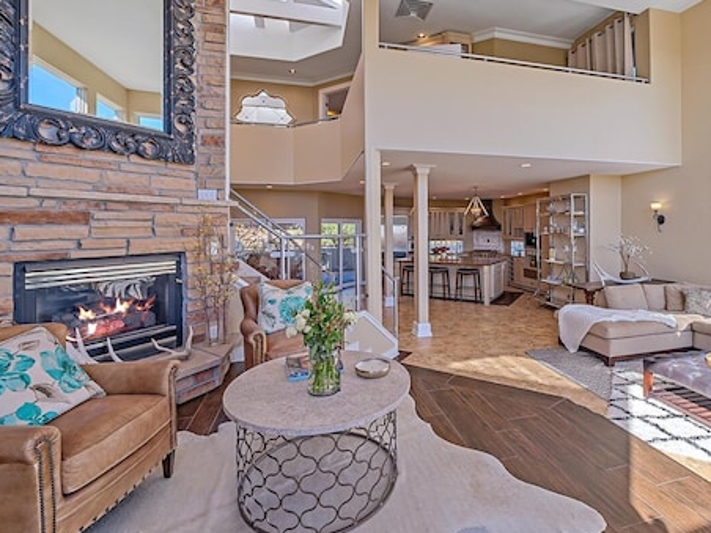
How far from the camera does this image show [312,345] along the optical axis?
2286 millimetres

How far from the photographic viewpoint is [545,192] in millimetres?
9015

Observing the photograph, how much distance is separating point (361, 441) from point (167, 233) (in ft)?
8.43

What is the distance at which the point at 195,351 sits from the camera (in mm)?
4097

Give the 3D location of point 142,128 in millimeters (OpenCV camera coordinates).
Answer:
(-1789, -1201, 3718)

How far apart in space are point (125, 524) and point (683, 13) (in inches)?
337

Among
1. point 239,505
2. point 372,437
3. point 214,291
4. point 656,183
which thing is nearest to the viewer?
point 239,505

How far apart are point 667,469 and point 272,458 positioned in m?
2.52

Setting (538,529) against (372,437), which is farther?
(372,437)

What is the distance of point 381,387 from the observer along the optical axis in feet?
7.68

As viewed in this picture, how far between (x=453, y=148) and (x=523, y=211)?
5.70 m

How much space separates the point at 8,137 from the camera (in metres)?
3.07

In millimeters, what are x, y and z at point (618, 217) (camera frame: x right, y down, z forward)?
(4851, -896, 6802)

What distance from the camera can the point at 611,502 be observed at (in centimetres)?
212

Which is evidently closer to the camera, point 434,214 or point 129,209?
point 129,209

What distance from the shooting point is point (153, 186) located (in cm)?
384

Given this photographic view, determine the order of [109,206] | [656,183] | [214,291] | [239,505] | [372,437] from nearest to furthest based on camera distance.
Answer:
[239,505] < [372,437] < [109,206] < [214,291] < [656,183]

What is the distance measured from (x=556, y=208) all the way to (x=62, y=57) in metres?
7.52

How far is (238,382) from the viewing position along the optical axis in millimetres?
2542

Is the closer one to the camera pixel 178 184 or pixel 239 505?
pixel 239 505

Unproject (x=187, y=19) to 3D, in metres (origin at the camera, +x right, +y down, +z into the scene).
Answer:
(-1.54, -2.33, 3.96)

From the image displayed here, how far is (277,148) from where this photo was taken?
311 inches

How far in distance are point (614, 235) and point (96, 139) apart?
7.53m
